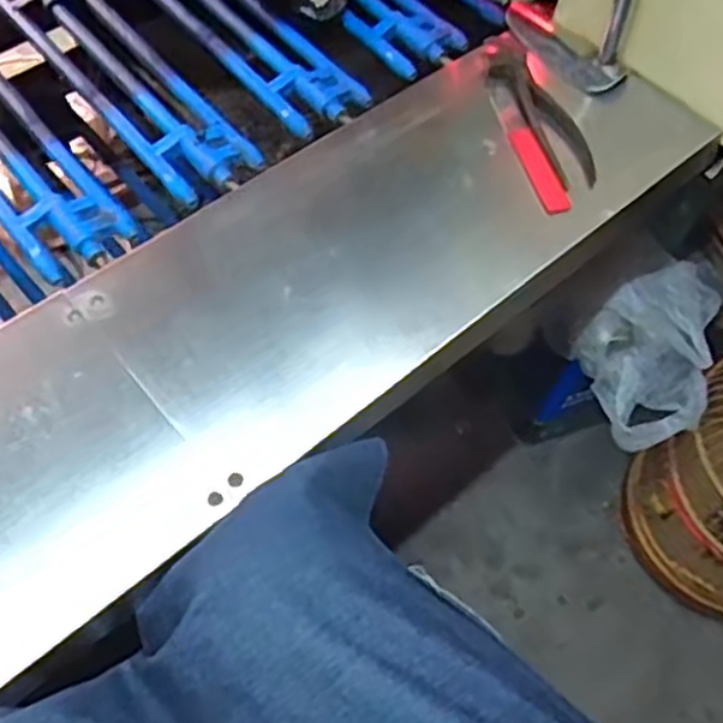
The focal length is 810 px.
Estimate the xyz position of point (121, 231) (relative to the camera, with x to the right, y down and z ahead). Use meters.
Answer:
(-0.216, -0.118, 0.720)

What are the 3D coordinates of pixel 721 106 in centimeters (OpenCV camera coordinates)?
(34.8, -24.8, 79.4)

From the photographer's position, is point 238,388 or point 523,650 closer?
point 238,388

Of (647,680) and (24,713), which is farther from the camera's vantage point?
(647,680)

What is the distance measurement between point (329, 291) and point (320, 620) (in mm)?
278

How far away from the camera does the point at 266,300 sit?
2.126ft

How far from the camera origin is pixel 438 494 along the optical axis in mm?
1373

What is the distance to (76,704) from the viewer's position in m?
0.496

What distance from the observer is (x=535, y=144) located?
30.09 inches

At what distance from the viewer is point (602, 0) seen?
0.788 m

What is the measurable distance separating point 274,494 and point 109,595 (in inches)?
5.28

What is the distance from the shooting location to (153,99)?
0.800 meters

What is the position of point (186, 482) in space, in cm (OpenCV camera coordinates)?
(-12.4, 8.6, 56.9)

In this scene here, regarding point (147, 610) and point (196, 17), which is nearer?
point (147, 610)

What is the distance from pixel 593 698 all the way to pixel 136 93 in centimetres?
113.2

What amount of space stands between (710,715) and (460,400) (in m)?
0.638

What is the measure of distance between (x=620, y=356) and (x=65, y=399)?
0.751 meters

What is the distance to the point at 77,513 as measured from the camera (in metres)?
0.551

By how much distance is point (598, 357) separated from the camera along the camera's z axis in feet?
3.441

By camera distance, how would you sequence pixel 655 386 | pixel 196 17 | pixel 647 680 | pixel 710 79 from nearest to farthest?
pixel 710 79
pixel 196 17
pixel 655 386
pixel 647 680

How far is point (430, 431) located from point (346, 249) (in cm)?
74.0

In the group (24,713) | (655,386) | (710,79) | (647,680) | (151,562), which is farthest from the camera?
(647,680)

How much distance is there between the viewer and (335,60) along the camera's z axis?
858mm
